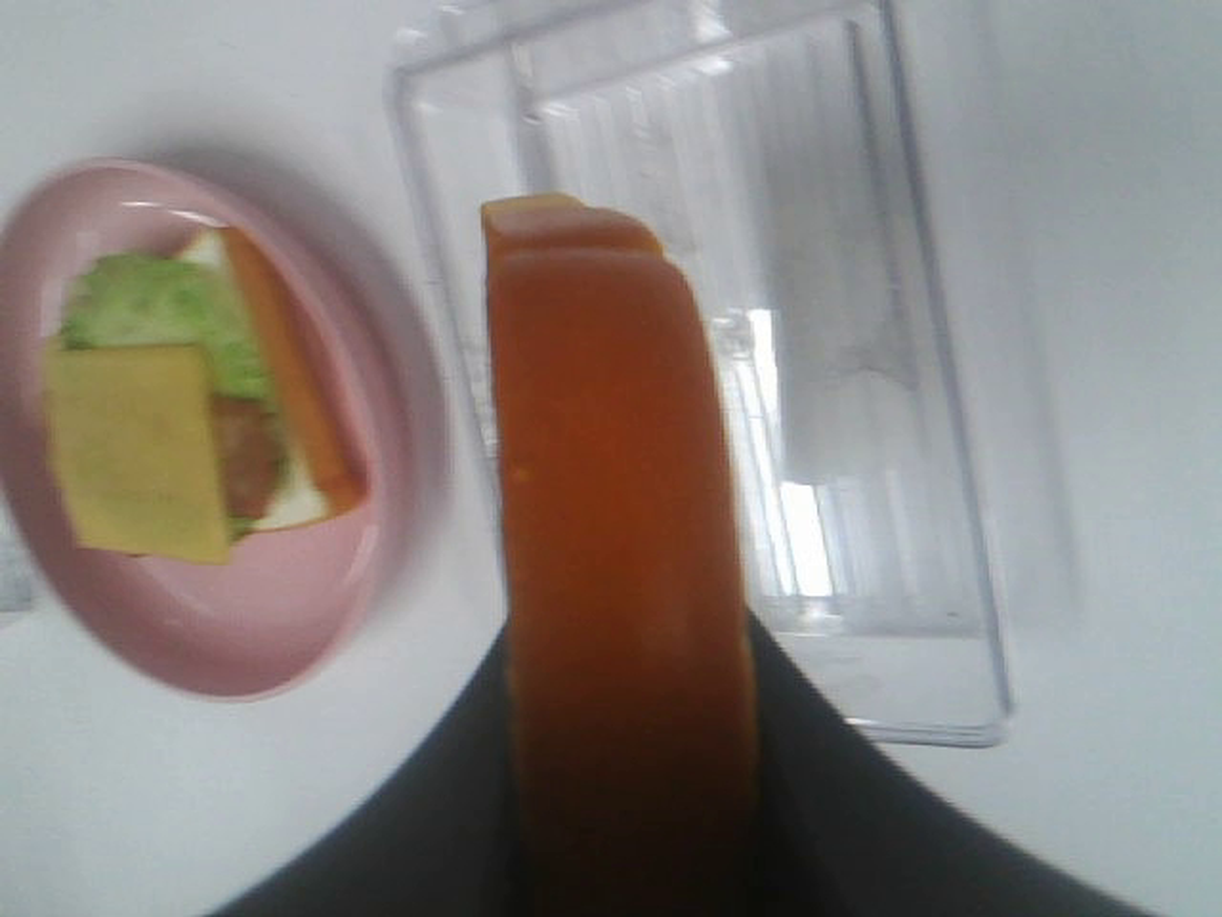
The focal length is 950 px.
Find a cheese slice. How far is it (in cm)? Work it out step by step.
Location: (128, 419)
Endpoints: (132, 349), (140, 553)
Span in the image = √((140 - 132)² + (553 - 349)²) = 204 px
Physical span ≈ 7.9 cm
Distance from the camera = focal length × physical span / span in the image = 950 × 7.9 / 204 = 36.8 cm
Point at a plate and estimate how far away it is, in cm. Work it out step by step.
Location: (239, 629)
Endpoints: (204, 184), (204, 692)
Span in the image = 692 - 184 = 508 px
Physical span ≈ 19.6 cm
Distance from the camera = focal length × physical span / span in the image = 950 × 19.6 / 508 = 36.7 cm
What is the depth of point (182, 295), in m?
0.341
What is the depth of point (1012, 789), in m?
0.282
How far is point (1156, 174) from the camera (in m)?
0.234
